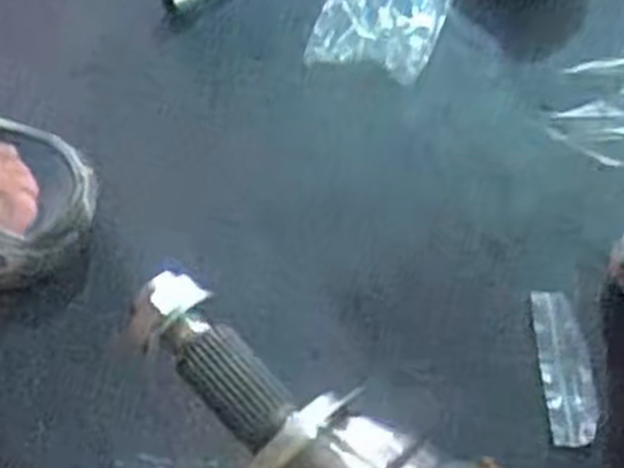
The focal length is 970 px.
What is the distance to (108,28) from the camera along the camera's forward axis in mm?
781

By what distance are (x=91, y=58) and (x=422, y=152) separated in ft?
0.939

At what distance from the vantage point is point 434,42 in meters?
0.722

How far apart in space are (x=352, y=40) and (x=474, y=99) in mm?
103

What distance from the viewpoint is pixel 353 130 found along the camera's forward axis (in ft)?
2.250

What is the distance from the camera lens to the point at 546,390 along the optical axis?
1.860ft

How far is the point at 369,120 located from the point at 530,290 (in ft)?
0.547

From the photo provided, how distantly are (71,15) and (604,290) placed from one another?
18.75 inches

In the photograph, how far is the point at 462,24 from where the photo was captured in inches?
29.13

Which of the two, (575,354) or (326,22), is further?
(326,22)

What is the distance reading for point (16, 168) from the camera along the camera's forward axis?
613 mm

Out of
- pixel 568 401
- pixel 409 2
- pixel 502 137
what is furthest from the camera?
pixel 409 2

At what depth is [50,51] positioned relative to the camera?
789mm

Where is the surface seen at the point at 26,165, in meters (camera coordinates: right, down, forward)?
(-0.183, -0.044, 0.615)

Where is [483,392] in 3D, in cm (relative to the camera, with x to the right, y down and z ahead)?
(10.1, 9.4, 58.2)

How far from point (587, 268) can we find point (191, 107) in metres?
0.314

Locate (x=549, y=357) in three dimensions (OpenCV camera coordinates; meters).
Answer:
(0.140, 0.074, 0.585)

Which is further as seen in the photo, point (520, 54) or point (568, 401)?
point (520, 54)

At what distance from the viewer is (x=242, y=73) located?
73.8 cm

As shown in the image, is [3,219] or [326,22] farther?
[326,22]

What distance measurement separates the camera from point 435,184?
0.649 m

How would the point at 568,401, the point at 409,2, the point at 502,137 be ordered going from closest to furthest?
1. the point at 568,401
2. the point at 502,137
3. the point at 409,2

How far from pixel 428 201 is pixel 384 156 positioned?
49mm
